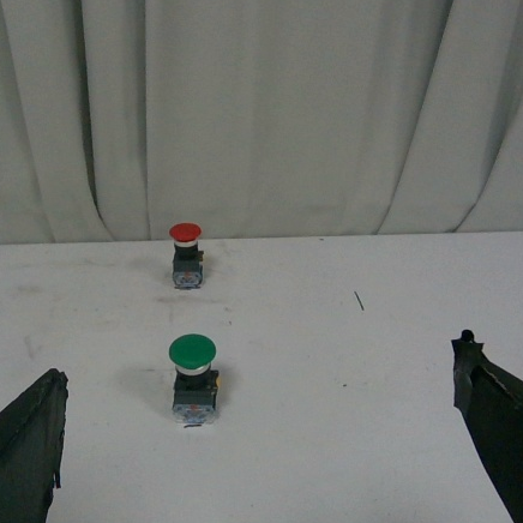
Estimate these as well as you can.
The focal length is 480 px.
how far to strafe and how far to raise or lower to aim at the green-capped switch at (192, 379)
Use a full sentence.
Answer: To point right at the green-capped switch at (192, 379), I need to shift 17 mm to the left and 202 mm down.
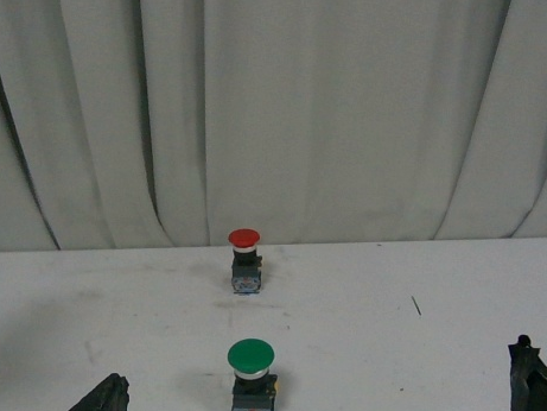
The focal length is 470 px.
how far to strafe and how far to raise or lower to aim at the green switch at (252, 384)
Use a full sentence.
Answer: To point right at the green switch at (252, 384), I need to shift 17 mm to the left and 203 mm down.
